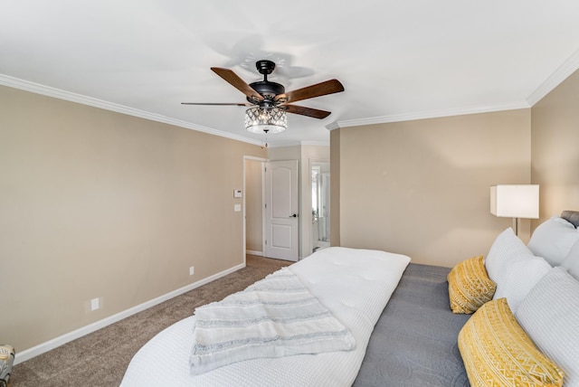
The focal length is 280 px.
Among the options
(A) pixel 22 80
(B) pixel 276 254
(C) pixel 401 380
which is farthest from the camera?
(B) pixel 276 254

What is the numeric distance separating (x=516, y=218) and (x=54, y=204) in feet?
15.0

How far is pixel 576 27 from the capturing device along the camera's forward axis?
167cm

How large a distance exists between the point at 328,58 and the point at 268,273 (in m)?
3.65

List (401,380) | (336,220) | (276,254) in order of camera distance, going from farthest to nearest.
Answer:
(276,254)
(336,220)
(401,380)

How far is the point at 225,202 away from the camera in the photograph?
463 centimetres

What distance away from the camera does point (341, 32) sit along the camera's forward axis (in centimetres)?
169

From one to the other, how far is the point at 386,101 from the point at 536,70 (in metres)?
1.21

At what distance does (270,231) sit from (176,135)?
8.96 ft

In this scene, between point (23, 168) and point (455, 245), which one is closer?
point (23, 168)

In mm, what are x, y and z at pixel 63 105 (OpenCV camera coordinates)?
(-2151, -841, 2689)

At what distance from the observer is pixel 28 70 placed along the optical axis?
7.19ft

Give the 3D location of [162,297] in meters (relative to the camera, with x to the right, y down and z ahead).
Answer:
(-1.62, 1.33, 3.60)

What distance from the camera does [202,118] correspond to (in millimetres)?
3688

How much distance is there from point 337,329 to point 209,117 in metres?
3.05

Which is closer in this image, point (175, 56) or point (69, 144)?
point (175, 56)

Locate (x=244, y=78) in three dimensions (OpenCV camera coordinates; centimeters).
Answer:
(-37, -95, 232)

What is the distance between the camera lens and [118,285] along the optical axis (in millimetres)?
3125

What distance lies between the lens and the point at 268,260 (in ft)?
18.2

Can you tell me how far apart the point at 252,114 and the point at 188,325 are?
148 centimetres

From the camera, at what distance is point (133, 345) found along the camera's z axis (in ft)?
8.63

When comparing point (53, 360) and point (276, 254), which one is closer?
point (53, 360)

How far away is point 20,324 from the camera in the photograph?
2412 mm
